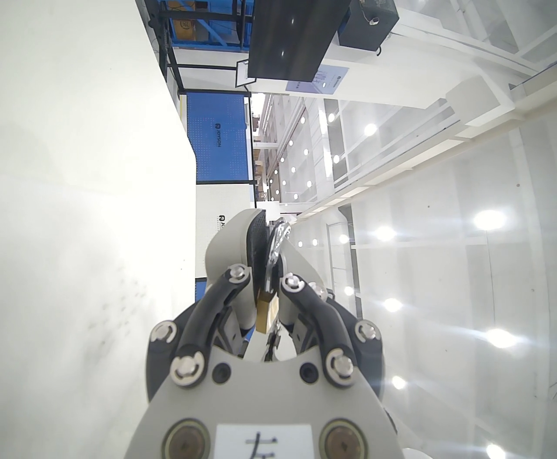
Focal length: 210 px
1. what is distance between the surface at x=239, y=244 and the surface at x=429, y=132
501.6 cm
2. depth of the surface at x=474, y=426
329.7 cm
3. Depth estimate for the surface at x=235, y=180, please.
304.6 cm
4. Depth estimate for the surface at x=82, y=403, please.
13.3 cm
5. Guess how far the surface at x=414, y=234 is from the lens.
429.3 cm
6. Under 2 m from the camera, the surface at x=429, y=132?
no
